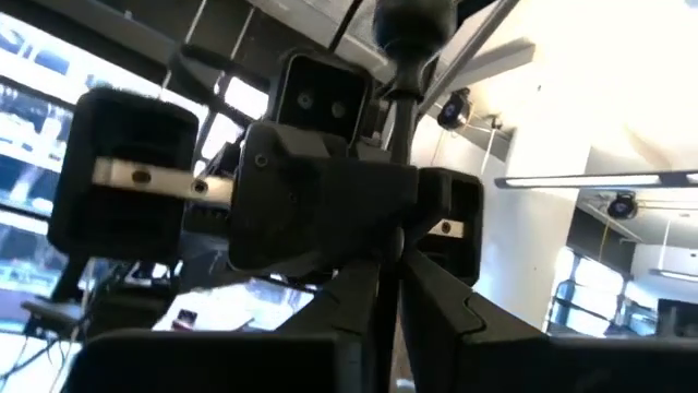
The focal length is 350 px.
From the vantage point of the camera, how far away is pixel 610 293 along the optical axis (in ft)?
13.453

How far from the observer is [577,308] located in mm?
3939

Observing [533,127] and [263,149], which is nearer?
[263,149]

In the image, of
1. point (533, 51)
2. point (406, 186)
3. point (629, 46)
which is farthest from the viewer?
point (533, 51)

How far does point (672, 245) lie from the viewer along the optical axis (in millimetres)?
4009

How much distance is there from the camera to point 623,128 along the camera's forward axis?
2.922 m

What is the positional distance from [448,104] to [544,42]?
3.079ft

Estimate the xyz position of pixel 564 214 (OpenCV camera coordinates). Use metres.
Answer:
(1.966, 0.135, 3.249)

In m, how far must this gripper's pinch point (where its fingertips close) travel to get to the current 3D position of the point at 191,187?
0.082

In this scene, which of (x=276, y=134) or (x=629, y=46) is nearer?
(x=276, y=134)

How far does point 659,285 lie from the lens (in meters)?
4.018

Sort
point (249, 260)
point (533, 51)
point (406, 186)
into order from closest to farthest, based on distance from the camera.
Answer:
point (406, 186) < point (249, 260) < point (533, 51)

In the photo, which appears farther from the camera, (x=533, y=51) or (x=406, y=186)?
(x=533, y=51)

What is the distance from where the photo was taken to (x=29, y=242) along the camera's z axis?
2760 mm

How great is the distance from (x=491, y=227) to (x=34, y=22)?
422.4cm

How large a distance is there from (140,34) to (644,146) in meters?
4.431

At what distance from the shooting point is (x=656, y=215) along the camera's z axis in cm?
367.0

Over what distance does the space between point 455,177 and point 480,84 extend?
129.92 inches

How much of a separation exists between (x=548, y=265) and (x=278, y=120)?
3.578 meters

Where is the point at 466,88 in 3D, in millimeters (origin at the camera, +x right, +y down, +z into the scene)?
(1035, -1009, 3198)

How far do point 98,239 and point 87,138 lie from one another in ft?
0.123

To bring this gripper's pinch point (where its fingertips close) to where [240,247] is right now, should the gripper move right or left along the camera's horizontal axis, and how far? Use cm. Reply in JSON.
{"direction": "left", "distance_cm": 5.1}

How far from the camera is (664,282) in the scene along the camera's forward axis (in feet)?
13.131

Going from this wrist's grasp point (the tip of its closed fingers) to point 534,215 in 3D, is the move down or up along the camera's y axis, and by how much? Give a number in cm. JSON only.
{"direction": "down", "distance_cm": 12.9}

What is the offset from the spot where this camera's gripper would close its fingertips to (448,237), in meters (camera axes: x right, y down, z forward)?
(0.041, 0.001, 0.077)

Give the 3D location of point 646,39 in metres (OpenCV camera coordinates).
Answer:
(1.858, -1.012, 2.209)

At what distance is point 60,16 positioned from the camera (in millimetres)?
2771
